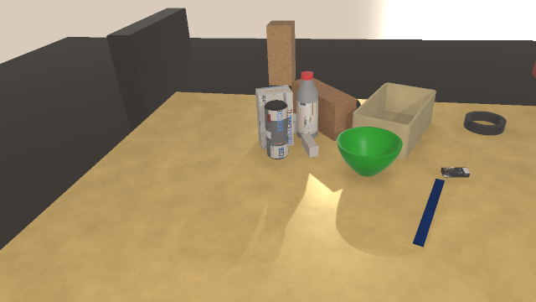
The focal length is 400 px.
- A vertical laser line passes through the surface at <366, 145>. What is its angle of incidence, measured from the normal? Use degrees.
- 58 degrees
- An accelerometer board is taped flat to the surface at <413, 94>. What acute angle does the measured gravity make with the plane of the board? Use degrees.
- 0 degrees
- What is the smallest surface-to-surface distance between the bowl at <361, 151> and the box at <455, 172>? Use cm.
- 10 cm
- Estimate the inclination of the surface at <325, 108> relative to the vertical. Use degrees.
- 0 degrees
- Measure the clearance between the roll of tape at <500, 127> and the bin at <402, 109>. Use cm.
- 8 cm
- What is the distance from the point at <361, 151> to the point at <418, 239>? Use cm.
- 28 cm
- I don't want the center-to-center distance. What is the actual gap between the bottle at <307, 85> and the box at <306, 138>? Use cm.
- 2 cm
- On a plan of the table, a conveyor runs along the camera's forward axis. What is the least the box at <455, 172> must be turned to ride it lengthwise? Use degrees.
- 82 degrees
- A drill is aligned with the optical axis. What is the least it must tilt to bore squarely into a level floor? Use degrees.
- 60 degrees
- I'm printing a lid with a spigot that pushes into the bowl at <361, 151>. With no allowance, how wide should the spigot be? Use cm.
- 13 cm
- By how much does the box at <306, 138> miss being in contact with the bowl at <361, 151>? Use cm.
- 6 cm
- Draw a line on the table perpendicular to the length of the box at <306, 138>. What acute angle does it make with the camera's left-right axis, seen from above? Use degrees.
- 10 degrees
